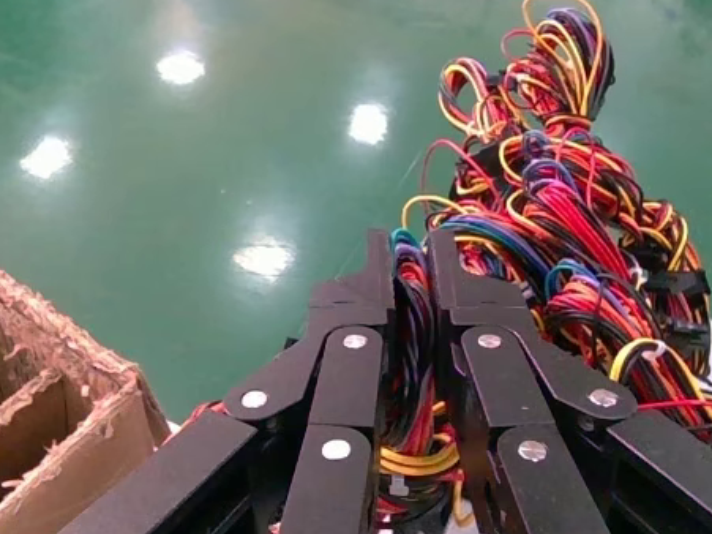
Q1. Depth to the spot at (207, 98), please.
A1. About 2320 mm.

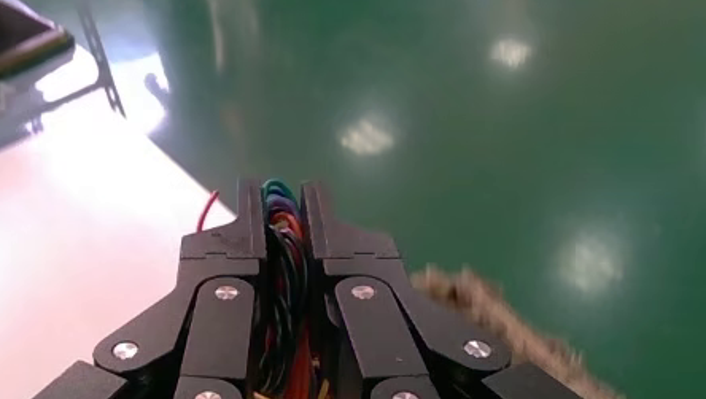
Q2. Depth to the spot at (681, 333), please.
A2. About 1445 mm.

